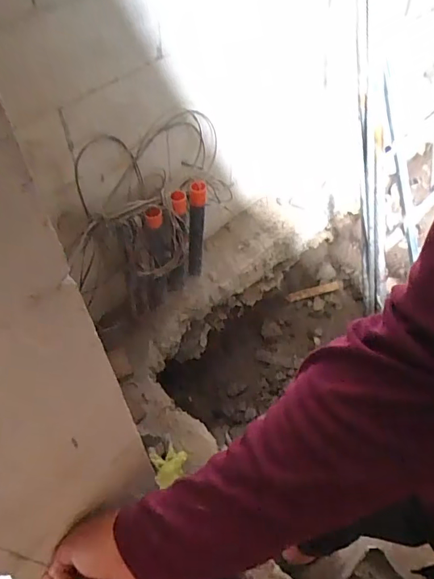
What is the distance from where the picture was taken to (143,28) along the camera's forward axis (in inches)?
37.72

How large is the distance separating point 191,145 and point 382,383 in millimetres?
1193

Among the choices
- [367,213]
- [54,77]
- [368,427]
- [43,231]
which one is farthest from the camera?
[367,213]

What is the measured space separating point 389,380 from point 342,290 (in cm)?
190.0

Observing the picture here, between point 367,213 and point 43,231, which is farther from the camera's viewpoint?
point 367,213

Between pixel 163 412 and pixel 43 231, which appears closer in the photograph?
pixel 43 231

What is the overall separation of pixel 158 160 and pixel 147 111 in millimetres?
142

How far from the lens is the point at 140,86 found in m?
1.123

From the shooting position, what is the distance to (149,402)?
4.613ft

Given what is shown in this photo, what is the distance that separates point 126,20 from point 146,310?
87.8 cm

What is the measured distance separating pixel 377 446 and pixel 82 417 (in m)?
0.187

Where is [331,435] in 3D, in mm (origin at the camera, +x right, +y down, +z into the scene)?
(73, 93, 288)

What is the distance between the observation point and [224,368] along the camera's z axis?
72.86 inches

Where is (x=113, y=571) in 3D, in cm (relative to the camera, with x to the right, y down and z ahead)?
(-7.9, 21.5, 34.5)

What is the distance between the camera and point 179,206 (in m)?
1.344

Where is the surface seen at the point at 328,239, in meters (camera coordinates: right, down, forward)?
(0.502, -0.225, 2.046)

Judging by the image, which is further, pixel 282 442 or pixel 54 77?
pixel 54 77

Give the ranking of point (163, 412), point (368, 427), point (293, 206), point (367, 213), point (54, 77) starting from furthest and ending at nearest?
point (293, 206) → point (367, 213) → point (163, 412) → point (54, 77) → point (368, 427)

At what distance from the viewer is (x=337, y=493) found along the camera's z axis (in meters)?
0.287

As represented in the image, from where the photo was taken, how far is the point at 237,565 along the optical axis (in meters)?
0.315

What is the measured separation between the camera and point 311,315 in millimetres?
2027

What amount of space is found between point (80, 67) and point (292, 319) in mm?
1344

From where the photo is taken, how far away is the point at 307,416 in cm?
30.2
